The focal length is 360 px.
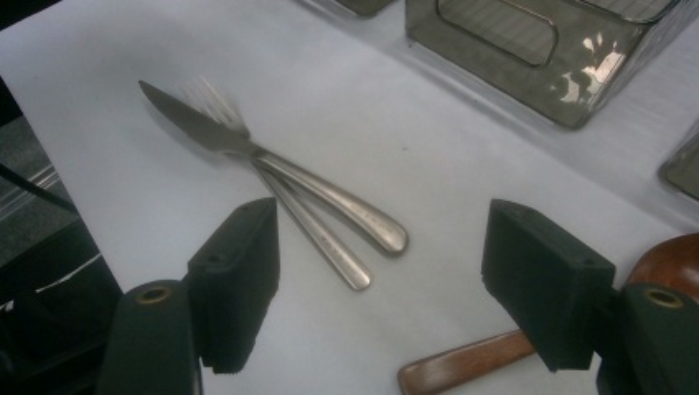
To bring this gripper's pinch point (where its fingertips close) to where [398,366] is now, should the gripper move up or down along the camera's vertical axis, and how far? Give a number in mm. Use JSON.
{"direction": "down", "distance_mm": 74}

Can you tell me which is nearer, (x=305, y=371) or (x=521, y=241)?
(x=521, y=241)

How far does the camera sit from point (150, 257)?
0.221m

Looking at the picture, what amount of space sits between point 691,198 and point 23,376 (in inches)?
15.79

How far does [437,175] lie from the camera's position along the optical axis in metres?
0.223

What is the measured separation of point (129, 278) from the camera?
0.707ft

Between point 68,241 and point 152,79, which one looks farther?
point 68,241

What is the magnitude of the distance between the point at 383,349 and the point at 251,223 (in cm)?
12.4

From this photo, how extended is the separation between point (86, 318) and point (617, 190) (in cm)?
34.8

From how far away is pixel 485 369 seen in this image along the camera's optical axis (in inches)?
6.47

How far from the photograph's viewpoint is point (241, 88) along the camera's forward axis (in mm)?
283

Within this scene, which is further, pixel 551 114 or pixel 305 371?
pixel 551 114

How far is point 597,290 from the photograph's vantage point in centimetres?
6.8

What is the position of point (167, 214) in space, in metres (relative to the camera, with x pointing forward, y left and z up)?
(0.234, 0.119, -0.010)

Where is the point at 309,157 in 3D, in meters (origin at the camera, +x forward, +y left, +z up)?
(0.242, 0.026, 0.028)

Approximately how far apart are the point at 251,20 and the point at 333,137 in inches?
6.38

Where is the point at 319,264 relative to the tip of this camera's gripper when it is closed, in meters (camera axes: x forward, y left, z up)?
(0.093, 0.026, -0.029)

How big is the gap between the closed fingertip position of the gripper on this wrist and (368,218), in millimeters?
98

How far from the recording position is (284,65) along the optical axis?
0.289 m

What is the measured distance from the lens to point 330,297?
7.67 inches

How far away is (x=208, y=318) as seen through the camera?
0.068 m

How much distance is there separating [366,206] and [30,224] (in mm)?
1367

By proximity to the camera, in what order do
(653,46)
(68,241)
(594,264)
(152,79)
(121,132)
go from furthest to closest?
(68,241) → (152,79) → (121,132) → (653,46) → (594,264)

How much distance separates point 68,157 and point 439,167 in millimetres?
275

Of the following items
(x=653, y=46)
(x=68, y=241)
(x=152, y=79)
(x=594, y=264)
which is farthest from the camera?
(x=68, y=241)

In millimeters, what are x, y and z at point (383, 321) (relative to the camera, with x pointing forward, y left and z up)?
(185, -18, -64)

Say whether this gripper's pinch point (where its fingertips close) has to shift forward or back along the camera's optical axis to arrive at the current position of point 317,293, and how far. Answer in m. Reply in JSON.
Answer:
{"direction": "forward", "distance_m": 0.084}
